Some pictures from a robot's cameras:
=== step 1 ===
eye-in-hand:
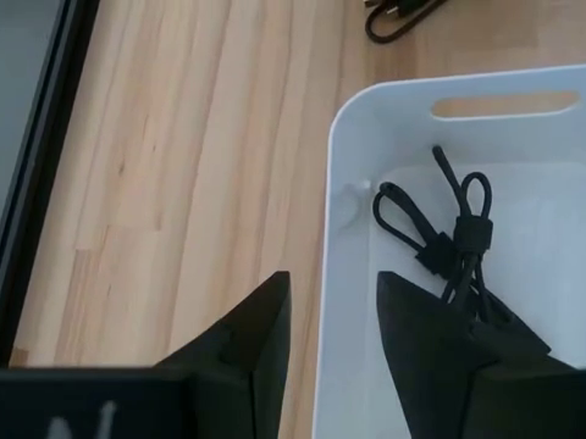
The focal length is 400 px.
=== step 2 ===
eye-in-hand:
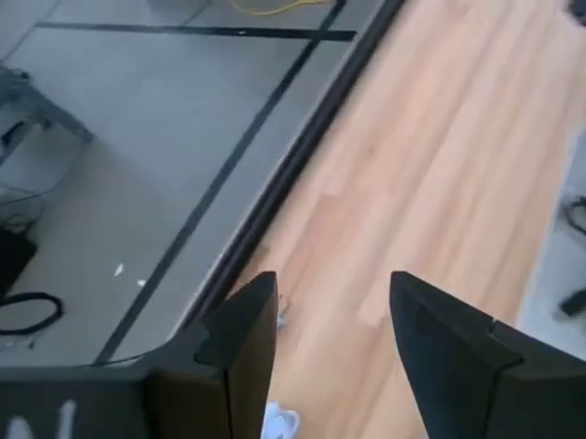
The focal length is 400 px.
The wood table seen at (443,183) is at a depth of 36.8 centimeters.
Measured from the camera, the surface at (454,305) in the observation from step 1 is 18.9 centimeters away.
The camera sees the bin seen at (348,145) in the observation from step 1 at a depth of 17.8 centimeters.
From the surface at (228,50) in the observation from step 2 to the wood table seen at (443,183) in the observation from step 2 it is 218.9 centimeters.
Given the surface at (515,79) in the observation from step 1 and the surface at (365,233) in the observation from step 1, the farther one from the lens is the surface at (365,233) in the observation from step 1.
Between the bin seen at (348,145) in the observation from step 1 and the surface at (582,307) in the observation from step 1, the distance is 13.8 centimeters.
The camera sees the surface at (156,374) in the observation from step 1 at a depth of 3.5 centimeters.
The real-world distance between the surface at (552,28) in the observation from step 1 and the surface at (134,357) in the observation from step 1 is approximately 32.6 centimeters.
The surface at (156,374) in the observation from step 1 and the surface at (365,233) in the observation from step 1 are 19.7 centimeters apart.
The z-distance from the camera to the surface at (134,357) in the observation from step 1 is 26.0 centimeters.
